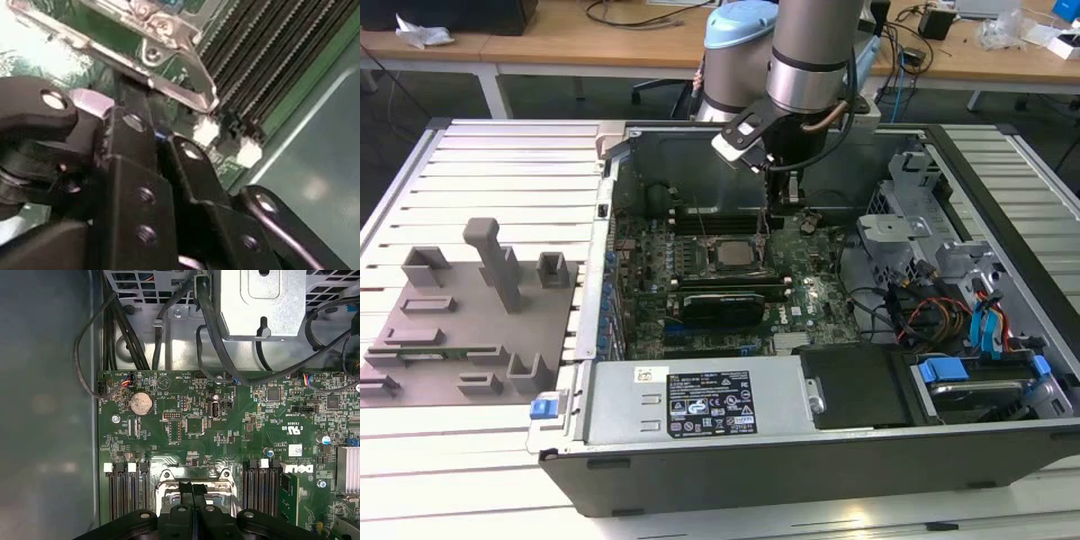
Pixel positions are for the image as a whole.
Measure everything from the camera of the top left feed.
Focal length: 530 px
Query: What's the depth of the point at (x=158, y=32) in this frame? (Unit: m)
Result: 0.195 m
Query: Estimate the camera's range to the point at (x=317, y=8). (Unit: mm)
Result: 204 mm
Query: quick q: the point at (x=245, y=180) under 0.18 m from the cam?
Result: No
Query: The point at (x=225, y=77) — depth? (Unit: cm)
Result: 21.2 cm
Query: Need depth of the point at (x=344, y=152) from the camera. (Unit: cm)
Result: 19.7 cm
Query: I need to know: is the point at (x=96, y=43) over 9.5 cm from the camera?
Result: Yes
